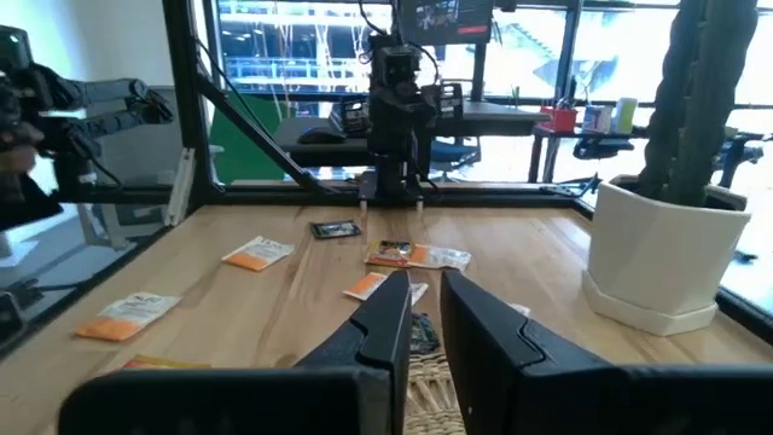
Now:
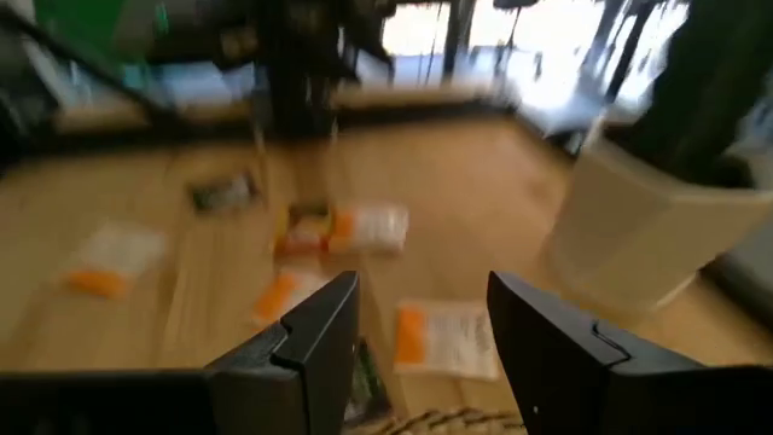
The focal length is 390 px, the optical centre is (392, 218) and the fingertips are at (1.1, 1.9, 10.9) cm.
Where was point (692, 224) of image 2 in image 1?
[684, 232]
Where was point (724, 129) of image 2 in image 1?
[699, 170]
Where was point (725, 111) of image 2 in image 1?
[696, 157]
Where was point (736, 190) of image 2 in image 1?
[721, 209]
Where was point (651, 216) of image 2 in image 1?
[650, 226]
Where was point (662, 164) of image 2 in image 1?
[659, 198]
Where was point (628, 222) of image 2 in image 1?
[636, 236]
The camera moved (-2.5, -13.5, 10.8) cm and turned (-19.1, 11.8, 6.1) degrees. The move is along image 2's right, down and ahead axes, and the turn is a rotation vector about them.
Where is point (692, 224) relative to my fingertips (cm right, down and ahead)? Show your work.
Match in image 1: (684, 232)
Lens distortion: small
Corrected for the turn = (684, 232) rotated by (19.1, -11.8, -6.1) degrees = (579, 79)
Parallax in y = 79 - 224 = -145 px
Pixels from centre = 79 - 218 = -139 px
Depth = (focal length * move down - pixels from centre * move ahead) / parallax = (390 * (-13.5) - (-139) * 10.8) / (-145) = (-5265 - (-1501.2)) / (-145) = -3763.8 / (-145) = 26.0 cm
Right of the camera: about 20.2 cm
Down from the camera: about 0.4 cm
From the fingertips = (right, down, depth) - fingertips = (20.2, 0.4, 26.0) - (1.1, 1.9, 10.9) = (19.1, -1.5, 15.1) cm
Between the fingers? no
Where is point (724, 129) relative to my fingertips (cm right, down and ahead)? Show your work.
Match in image 1: (699, 170)
Lens distortion: small
Corrected for the turn = (699, 170) rotated by (19.1, -11.8, -6.1) degrees = (597, 14)
Parallax in x = 597 - 724 = -127 px
Pixels from centre = 597 - 392 = 205 px
Depth = (focal length * move right - pixels from centre * move ahead) / parallax = (390 * (-2.5) - 205 * 10.8) / (-127) = (-975 - 2214) / (-127) = -3189 / (-127) = 25.1 cm
Right of the camera: about 21.6 cm
Down from the camera: about -5.8 cm
From the fingertips = (right, down, depth) - fingertips = (21.6, -5.8, 25.1) - (1.1, 1.9, 10.9) = (20.5, -7.7, 14.2) cm
Between the fingers? no
